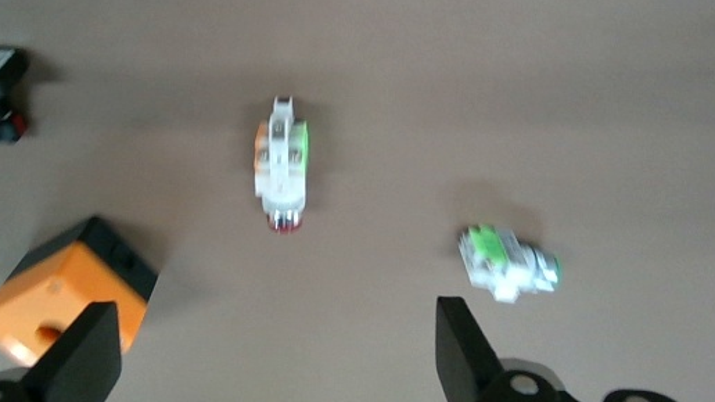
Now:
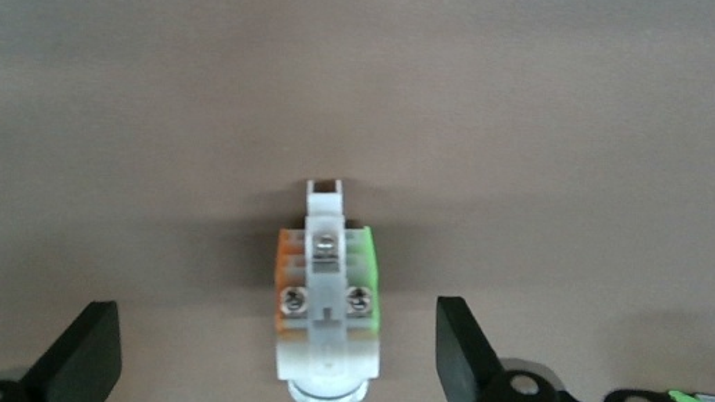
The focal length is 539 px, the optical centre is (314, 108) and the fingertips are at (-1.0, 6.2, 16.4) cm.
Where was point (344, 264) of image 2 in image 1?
[287, 136]
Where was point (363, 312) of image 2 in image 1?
[297, 162]
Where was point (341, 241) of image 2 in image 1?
[286, 125]
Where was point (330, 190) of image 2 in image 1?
[286, 101]
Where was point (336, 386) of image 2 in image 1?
[284, 199]
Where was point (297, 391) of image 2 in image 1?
[265, 201]
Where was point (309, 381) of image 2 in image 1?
[271, 196]
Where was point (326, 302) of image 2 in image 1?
[278, 155]
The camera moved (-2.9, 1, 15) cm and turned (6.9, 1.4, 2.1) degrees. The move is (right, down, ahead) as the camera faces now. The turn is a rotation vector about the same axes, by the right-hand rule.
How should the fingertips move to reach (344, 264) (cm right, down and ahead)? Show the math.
Same point in image 1: (287, 136)
Lens distortion: small
Without the rotation = (287, 136) rotated by (-6.9, -1.4, -2.1) degrees = (276, 203)
Parallax in x = 276 - 344 = -68 px
Pixels from centre = 276 - 314 = -38 px
Depth = (focal length * move right - pixels from centre * move ahead) / parallax = (539 * (-2.9) - (-38) * 15) / (-68) = (-1563.1 - (-570)) / (-68) = -993.1 / (-68) = 14.6 cm
Right of the camera = (x - centre x) * depth / focal length = (344 - 314) * 14.6 / 539 = 0.8 cm
Down from the camera = (y - centre y) * depth / focal length = (264 - 108) * 14.6 / 539 = 4.2 cm
Offset = (right, down, depth) - fingertips = (0.8, 4.2, 14.6) - (-1.0, 6.2, 16.4) = (1.8, -2.0, -1.8) cm
Between the fingers? no
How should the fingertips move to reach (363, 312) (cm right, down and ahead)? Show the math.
Same point in image 1: (297, 162)
Lens distortion: small
Without the rotation = (297, 162) rotated by (-6.9, -1.4, -2.1) degrees = (287, 230)
Parallax in y = 230 - 312 = -82 px
Pixels from centre = 230 - 108 = 122 px
Depth = (focal length * move down - pixels from centre * move ahead) / parallax = (539 * 1 - 122 * 15) / (-82) = (539 - 1830) / (-82) = -1291 / (-82) = 15.7 cm
Right of the camera = (x - centre x) * depth / focal length = (363 - 314) * 15.7 / 539 = 1.4 cm
Down from the camera = (y - centre y) * depth / focal length = (312 - 108) * 15.7 / 539 = 5.9 cm
Offset = (right, down, depth) - fingertips = (1.4, 5.9, 15.7) - (-1.0, 6.2, 16.4) = (2.4, -0.3, -0.7) cm
Between the fingers? maybe
